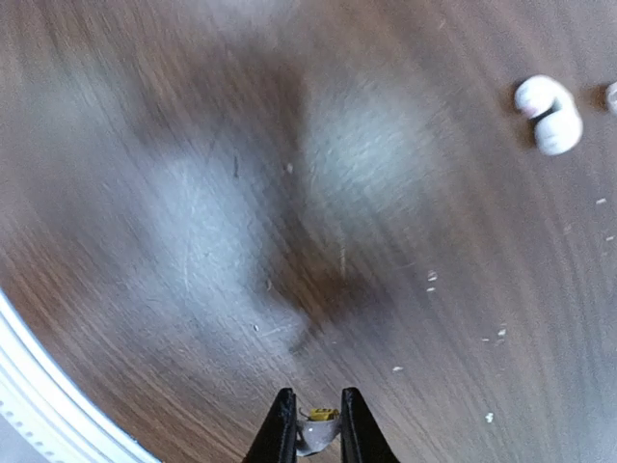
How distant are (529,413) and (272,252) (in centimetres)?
17.9

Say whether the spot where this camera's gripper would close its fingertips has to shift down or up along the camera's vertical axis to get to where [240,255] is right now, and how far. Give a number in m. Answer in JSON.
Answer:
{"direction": "up", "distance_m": 0.046}

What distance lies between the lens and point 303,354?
0.124 m

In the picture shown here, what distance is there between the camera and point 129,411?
0.445 ft

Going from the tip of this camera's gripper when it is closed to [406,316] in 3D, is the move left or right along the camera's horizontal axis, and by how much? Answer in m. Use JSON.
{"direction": "right", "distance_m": 0.034}

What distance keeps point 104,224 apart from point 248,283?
0.060 m

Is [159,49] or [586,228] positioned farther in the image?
[586,228]

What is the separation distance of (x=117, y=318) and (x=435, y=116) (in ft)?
0.479

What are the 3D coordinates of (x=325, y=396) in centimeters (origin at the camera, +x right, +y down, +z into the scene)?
(0.5, 7.3, 13.1)

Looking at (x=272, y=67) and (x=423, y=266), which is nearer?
(x=272, y=67)

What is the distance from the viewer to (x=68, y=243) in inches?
4.27

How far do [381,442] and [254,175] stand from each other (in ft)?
0.278

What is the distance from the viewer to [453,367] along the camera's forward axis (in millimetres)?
129

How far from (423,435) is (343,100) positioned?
16.3 cm

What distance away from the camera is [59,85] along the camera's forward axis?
0.296 feet

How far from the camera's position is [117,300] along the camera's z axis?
116 millimetres

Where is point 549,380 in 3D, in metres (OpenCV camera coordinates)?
(0.133, 0.085, 0.137)

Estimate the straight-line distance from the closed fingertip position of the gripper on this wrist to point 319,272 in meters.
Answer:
0.045

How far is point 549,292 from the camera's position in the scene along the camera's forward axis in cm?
12.0

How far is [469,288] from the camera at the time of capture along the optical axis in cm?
11.7

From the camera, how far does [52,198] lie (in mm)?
103

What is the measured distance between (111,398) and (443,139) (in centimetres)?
19.4

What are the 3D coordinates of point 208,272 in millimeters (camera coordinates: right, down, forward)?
(-37, 15, 113)

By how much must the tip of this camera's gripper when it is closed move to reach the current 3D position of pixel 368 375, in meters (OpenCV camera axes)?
(0.022, 0.007, 0.036)

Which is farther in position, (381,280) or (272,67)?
(381,280)
